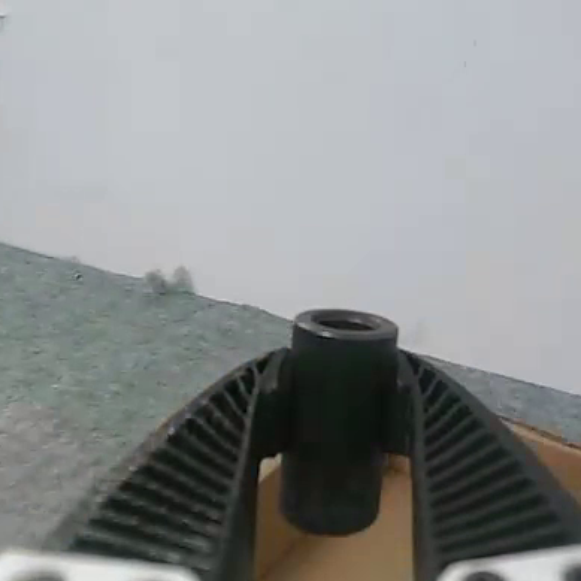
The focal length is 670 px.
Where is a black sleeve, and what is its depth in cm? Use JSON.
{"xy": [338, 414], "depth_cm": 11.5}
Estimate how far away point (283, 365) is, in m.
0.121
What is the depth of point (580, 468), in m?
0.256
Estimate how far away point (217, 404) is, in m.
0.107
